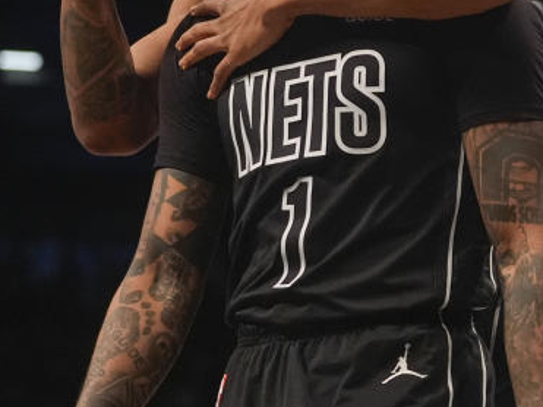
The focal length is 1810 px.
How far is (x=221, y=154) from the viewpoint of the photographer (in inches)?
136

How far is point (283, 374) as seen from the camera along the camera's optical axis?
3080mm

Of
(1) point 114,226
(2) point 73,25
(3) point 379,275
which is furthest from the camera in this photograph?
(1) point 114,226

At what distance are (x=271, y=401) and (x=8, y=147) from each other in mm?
24043

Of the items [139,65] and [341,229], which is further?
[139,65]

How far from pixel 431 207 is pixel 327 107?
0.82 feet

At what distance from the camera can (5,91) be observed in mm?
26856

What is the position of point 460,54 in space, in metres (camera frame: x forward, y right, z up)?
(3.11, 0.32, 0.26)

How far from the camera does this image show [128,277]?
3.53 meters

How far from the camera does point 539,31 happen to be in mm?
3182

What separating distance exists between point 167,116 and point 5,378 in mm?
18668

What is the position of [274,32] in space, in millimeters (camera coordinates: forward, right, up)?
(3109, 5, 292)

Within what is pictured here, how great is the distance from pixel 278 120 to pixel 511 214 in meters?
0.45

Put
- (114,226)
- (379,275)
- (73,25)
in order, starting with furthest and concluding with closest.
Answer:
(114,226)
(73,25)
(379,275)

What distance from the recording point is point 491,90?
3046mm

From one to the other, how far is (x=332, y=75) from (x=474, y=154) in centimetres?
29

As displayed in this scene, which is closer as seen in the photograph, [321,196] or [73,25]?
[321,196]

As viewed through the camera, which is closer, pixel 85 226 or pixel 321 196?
pixel 321 196

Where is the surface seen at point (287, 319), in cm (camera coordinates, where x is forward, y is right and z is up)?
(308, 3, -20)

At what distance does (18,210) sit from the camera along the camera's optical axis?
26.9 m

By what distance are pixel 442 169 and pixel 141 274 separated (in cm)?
69

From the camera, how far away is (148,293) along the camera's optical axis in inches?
136

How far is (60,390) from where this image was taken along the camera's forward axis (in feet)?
71.4
